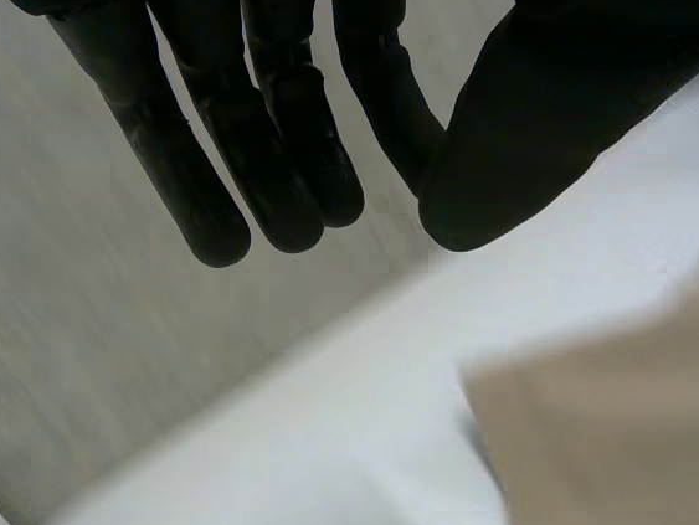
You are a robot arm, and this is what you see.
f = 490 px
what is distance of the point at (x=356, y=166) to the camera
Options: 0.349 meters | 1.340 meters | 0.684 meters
0.684 meters
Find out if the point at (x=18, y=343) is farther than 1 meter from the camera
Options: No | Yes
No
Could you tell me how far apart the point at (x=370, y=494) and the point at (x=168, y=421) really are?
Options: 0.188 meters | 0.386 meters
0.386 meters
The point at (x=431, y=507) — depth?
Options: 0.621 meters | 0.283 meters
0.283 meters
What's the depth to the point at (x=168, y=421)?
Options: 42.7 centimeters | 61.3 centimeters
61.3 centimeters
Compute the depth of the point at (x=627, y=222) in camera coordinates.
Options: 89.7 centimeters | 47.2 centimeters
47.2 centimeters
